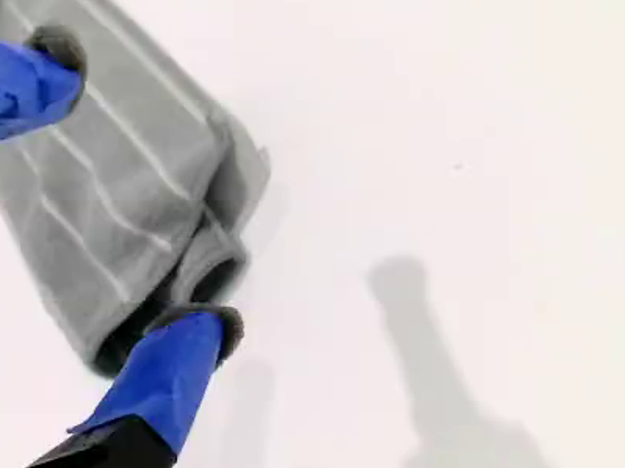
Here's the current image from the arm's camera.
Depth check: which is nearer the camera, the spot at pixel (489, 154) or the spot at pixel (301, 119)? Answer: It's the spot at pixel (489, 154).
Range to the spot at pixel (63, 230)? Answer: About 29.9cm from the camera.
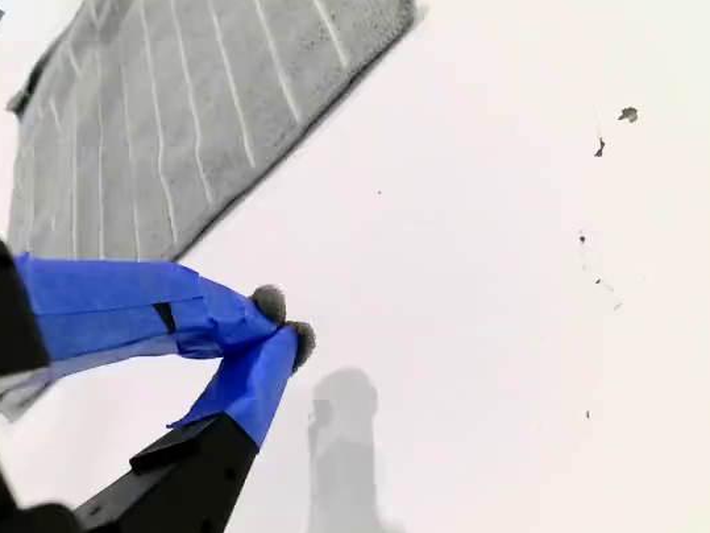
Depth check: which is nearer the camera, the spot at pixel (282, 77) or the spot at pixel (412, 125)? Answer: It's the spot at pixel (412, 125).
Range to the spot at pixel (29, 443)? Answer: About 28.4cm from the camera.
